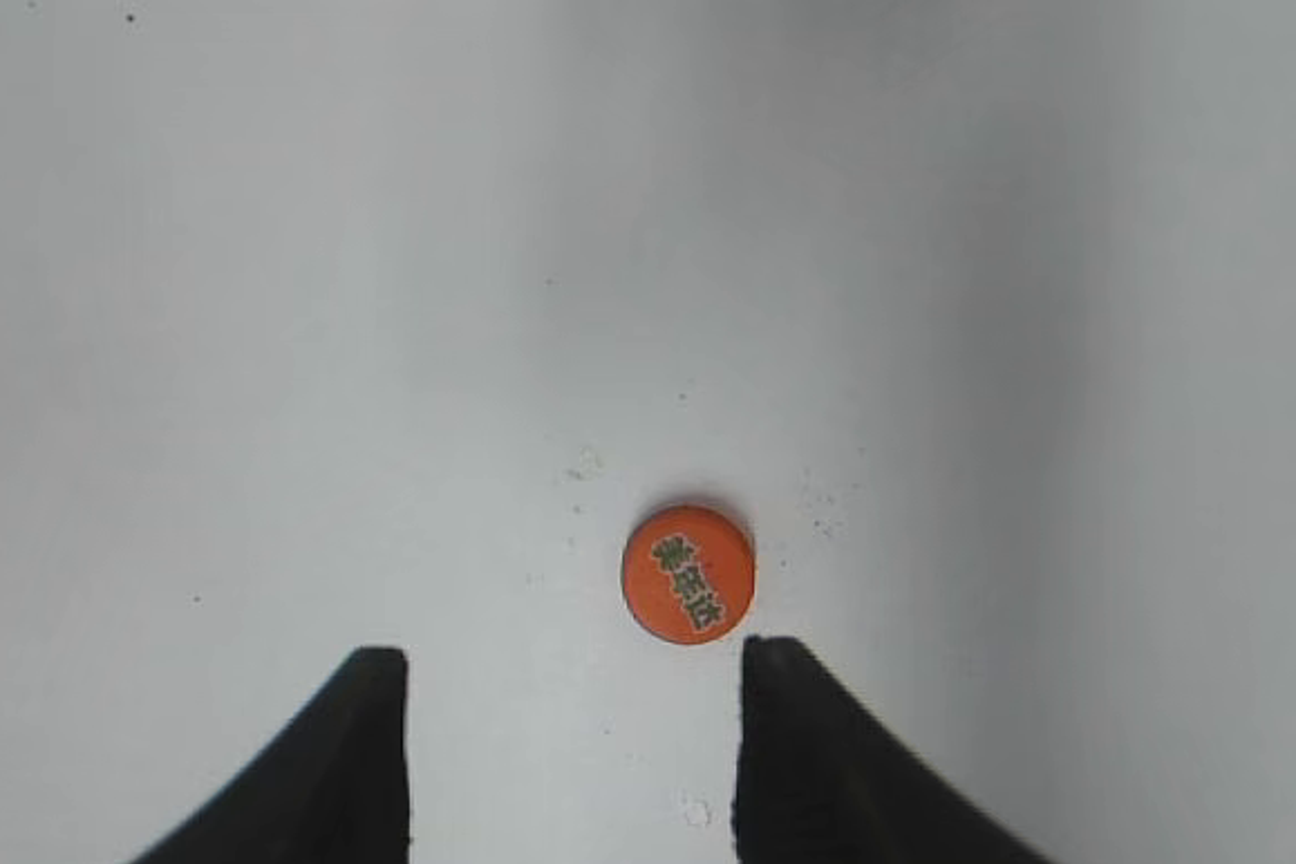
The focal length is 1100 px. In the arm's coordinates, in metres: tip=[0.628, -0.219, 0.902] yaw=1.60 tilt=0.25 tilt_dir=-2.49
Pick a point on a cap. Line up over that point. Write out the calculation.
Cap: at (690, 574)
Spot straight below the gripper: (649, 497)
Error right in the picture ≈ 0.010 m
Error up in the picture ≈ -0.015 m
Picture right, in the arm's axes = (cos(yaw), sin(yaw)) = (cos(1.60), sin(1.60)) = (-0.029, 1.000)
Picture up, in the arm's axes = (-sin(yaw), cos(yaw)) = (-1.000, -0.029)
Move = error right · picture right + error up · picture up = 0.010 · (-0.029, 1.000) + (-0.015) · (-1.000, -0.029) = (0.015, 0.010) m
New position = tip + move = (0.628, -0.219) + (0.015, 0.010) = (0.643, -0.209) m
Distance to move = √(0.015² + 0.010²) = 0.018 m
Already lined up (within 0.02 m)? 0.018 < 0.02, so yes
